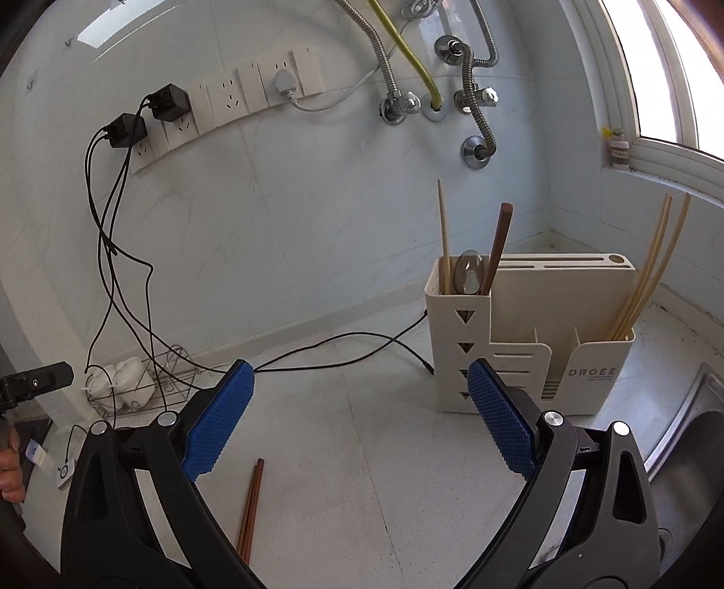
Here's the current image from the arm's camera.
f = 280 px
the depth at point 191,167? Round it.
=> 14 inches
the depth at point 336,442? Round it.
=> 12 inches
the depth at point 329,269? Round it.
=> 19 inches
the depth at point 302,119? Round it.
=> 14 inches
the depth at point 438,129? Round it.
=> 16 inches
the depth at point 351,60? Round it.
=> 13 inches
